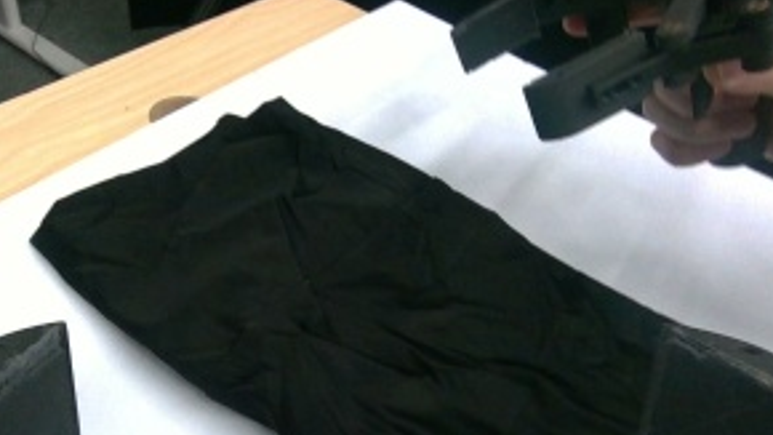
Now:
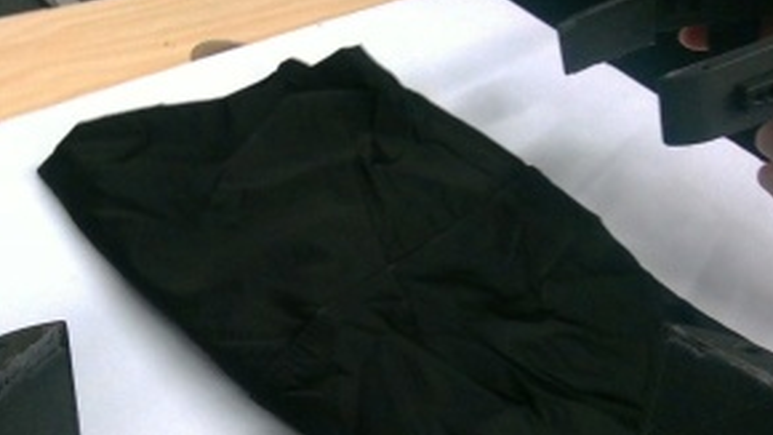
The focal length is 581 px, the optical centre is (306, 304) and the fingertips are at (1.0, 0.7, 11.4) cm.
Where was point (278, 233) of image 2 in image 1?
[219, 266]
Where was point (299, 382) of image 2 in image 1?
[238, 380]
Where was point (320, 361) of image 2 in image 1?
[252, 362]
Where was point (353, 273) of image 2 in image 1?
[277, 291]
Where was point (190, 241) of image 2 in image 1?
[152, 282]
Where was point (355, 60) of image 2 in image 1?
[277, 110]
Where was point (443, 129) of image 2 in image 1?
[356, 156]
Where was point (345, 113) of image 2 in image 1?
[273, 155]
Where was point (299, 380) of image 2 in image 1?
[238, 378]
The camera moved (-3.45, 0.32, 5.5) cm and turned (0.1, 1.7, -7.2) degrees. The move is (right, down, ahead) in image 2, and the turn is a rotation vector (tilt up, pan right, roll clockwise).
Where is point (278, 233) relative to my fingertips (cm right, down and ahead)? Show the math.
Same point in image 1: (219, 266)
Lens distortion: small
Without the rotation = (219, 266) rotated by (-0.1, -1.7, 7.2) degrees = (207, 255)
Shift in x = 207 − 278 = -71 px
Pixels from centre = 207 − 306 = -99 px
Depth = (focal length × move right − pixels from centre × move ahead) ÷ shift = (581 × (-3.45) − (-99) × 5.5) ÷ (-71) = (-2004.45 − (-544.5)) ÷ (-71) = -1459.95 ÷ (-71) = 20.6 cm
Right of the camera = (x − centre x) × depth ÷ focal length = (278 − 306) × 20.6 ÷ 581 = -1.0 cm
Down from the camera = (y − centre y) × depth ÷ focal length = (233 − 304) × 20.6 ÷ 581 = -2.5 cm
Offset = (right, down, depth) − fingertips = (-1.0, -2.5, 20.6) − (1.0, 0.7, 11.4) = (-2.0, -3.2, 9.2) cm
Between the fingers? no
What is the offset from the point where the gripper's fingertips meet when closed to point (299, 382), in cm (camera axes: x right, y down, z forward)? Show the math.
Same point in image 1: (238, 380)
Lens distortion: small
Without the rotation = (238, 380) rotated by (-0.1, -1.7, 7.2) degrees = (211, 371)
Shift in x = 211 − 299 = -88 px
Pixels from centre = 211 − 306 = -95 px
Depth = (focal length × move right − pixels from centre × move ahead) ÷ shift = (581 × (-3.45) − (-95) × 5.5) ÷ (-88) = (-2004.45 − (-522.5)) ÷ (-88) = -1481.95 ÷ (-88) = 16.8 cm
Right of the camera = (x − centre x) × depth ÷ focal length = (299 − 306) × 16.8 ÷ 581 = -0.2 cm
Down from the camera = (y − centre y) × depth ÷ focal length = (382 − 304) × 16.8 ÷ 581 = 2.3 cm
Offset = (right, down, depth) − fingertips = (-0.2, 2.3, 16.8) − (1.0, 0.7, 11.4) = (-1.2, 1.6, 5.4) cm
Between the fingers? no
